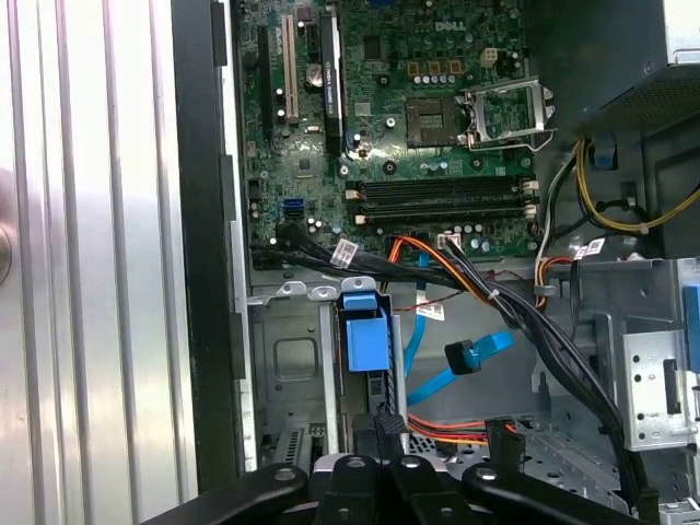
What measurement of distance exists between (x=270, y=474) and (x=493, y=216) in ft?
1.017

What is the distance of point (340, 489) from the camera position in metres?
0.101

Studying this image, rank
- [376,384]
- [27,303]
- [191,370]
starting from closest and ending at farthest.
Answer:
[191,370], [376,384], [27,303]

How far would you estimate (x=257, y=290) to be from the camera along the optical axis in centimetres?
36.3

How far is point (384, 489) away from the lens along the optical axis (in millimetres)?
120

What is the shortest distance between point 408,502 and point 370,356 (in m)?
0.124

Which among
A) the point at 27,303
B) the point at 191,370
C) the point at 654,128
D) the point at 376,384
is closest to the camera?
the point at 191,370

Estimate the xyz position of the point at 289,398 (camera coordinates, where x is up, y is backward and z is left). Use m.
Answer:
(-0.112, -0.370, 0.050)

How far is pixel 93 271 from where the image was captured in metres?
0.371

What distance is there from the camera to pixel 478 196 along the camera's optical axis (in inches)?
14.24

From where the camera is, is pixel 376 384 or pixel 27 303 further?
pixel 27 303

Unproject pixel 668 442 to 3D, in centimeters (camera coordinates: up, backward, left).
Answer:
(-9.1, -22.3, -16.7)

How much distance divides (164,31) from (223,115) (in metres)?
0.240

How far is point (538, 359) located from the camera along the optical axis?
32.0 cm

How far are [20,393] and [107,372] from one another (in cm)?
7.4

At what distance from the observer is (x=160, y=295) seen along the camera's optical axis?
14.67 inches

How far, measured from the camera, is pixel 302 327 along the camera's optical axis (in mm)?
374

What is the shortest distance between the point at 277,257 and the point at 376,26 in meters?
0.220

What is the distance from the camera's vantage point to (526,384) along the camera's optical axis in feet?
1.261

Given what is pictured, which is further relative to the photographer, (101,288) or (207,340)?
(101,288)

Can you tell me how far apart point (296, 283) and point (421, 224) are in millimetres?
171

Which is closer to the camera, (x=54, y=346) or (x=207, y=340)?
(x=207, y=340)

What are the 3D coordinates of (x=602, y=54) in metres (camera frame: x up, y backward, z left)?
(0.142, -0.285, -0.169)
